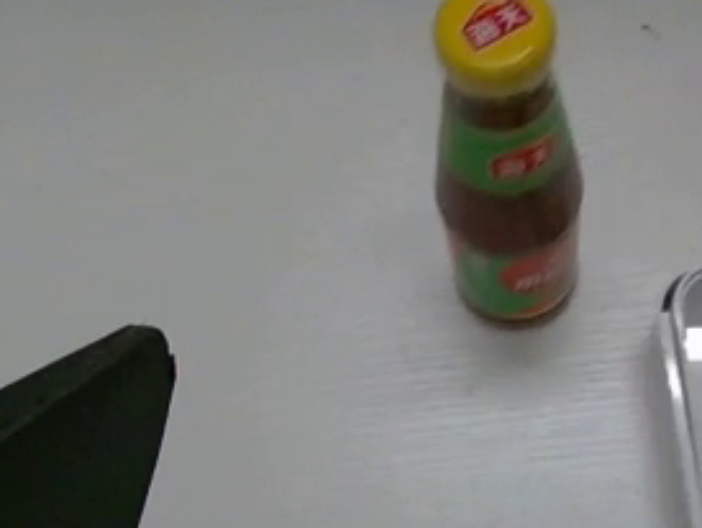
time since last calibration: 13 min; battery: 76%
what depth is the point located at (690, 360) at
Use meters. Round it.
0.40 m
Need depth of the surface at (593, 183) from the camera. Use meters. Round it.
0.44 m
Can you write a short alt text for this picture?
A yellow-capped bottle of brown sauce on a whitish tabletop.
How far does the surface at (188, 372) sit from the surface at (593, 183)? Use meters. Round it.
0.20 m
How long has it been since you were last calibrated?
13 minutes
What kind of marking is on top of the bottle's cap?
A red logo with white characters
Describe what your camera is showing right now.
A brown sauce bottle with a yellow cap stands on a pale surface, with a dark gripper finger at the lower left and the edge of a shiny silver object at the right.
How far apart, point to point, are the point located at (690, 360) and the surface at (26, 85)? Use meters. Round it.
0.34 m
